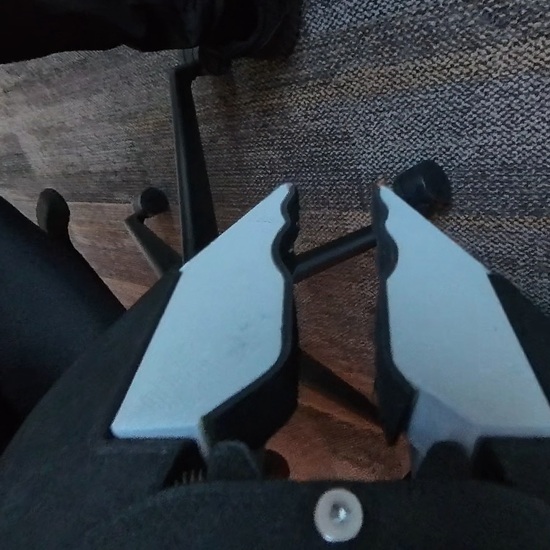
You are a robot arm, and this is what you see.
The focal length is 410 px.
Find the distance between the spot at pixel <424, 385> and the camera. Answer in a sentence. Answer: Looking through the camera, the spot at pixel <424, 385> is about 6.9 cm away.
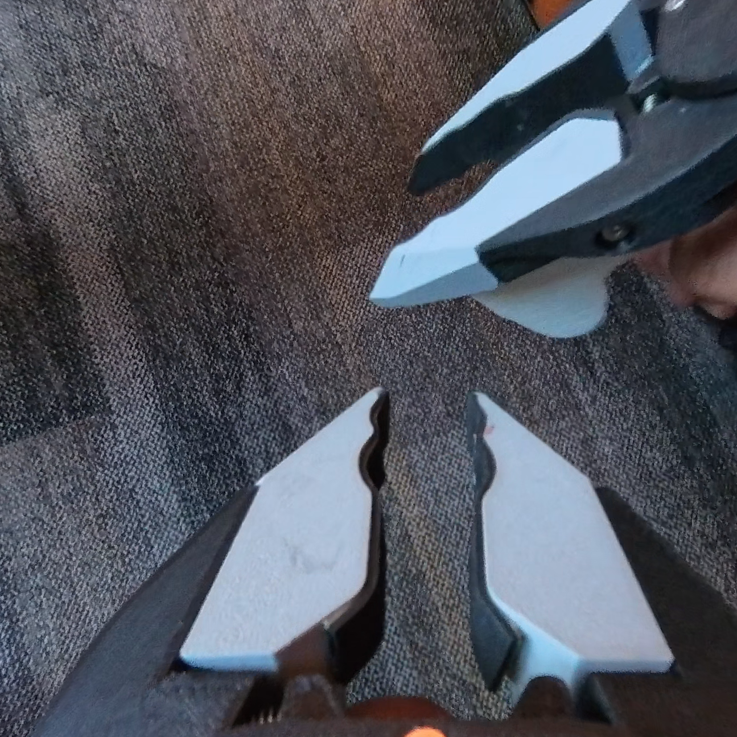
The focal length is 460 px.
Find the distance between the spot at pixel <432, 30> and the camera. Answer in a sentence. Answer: Looking through the camera, the spot at pixel <432, 30> is about 81.7 cm away.
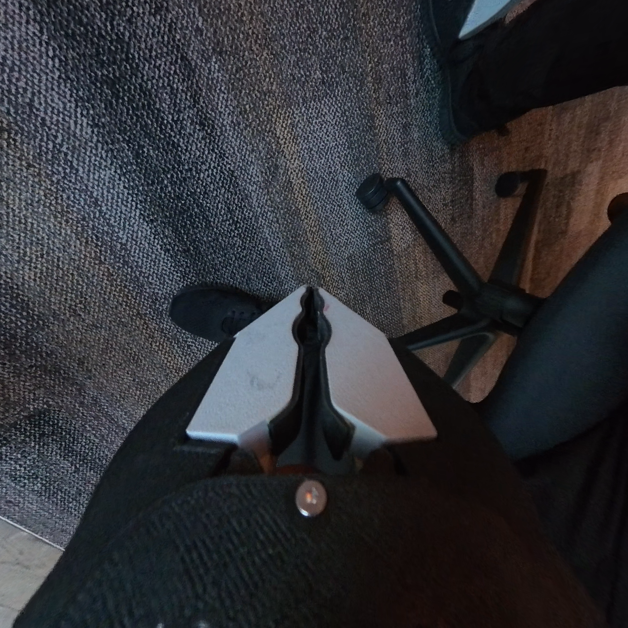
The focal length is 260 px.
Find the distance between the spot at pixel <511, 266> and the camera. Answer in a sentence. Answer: Looking through the camera, the spot at pixel <511, 266> is about 57.1 cm away.
